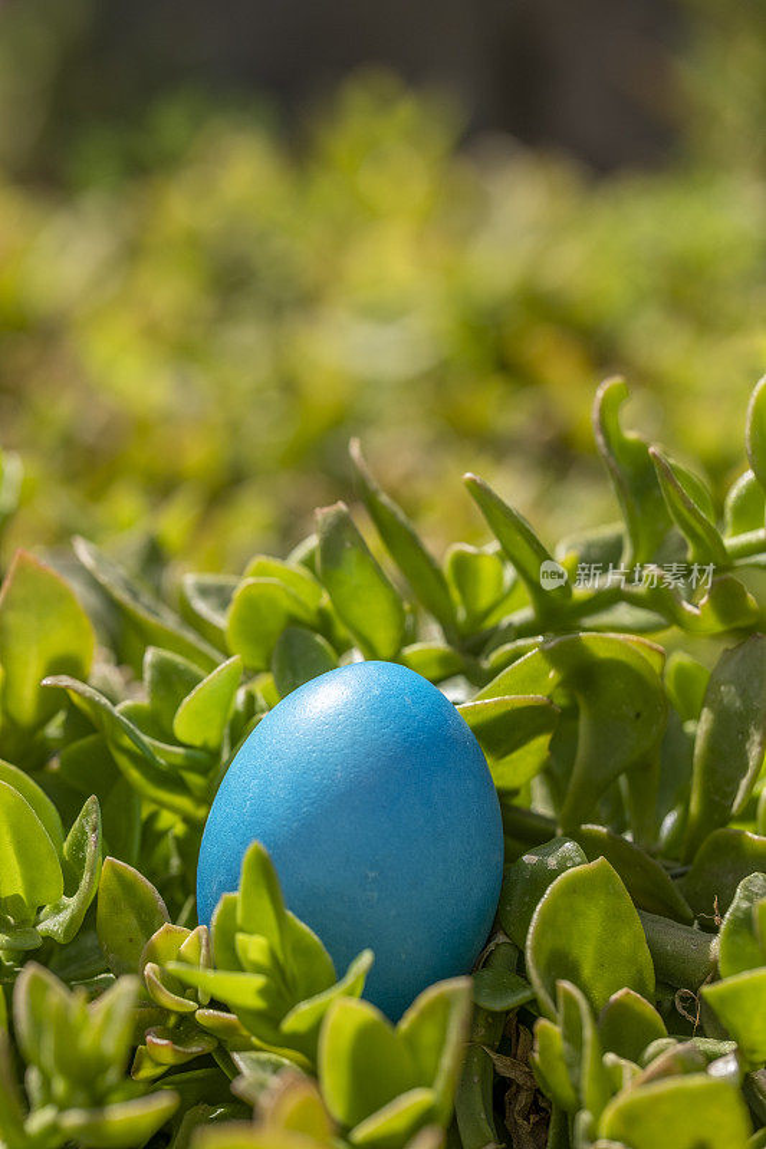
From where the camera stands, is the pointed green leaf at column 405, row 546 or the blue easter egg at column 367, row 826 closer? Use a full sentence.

Of the pointed green leaf at column 405, row 546 and the blue easter egg at column 367, row 826, the shallower in depth is the blue easter egg.

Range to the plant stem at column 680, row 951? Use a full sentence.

The plant stem at column 680, row 951 is at a depth of 0.28 m.

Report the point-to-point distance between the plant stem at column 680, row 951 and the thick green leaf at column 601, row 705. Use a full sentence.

The 3D distance between the plant stem at column 680, row 951 and the thick green leaf at column 601, row 705 comes to 0.04 m.

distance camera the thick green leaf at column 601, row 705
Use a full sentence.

From where the picture was taken, the thick green leaf at column 601, row 705 is about 0.30 m away.

